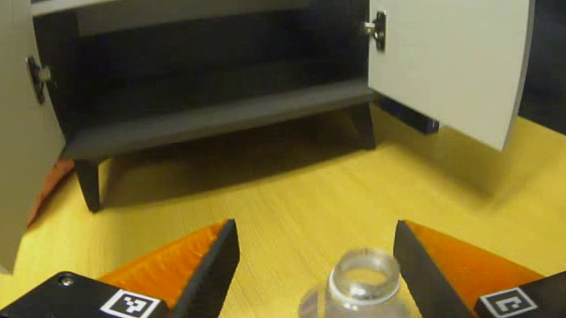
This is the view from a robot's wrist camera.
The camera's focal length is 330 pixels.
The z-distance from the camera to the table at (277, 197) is 429 millimetres.
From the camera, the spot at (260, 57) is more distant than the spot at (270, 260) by 267 millimetres.
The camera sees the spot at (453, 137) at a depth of 504 millimetres.
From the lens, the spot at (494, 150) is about 454 millimetres away.
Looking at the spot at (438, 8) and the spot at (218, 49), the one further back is the spot at (218, 49).
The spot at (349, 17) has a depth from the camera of 444 millimetres.
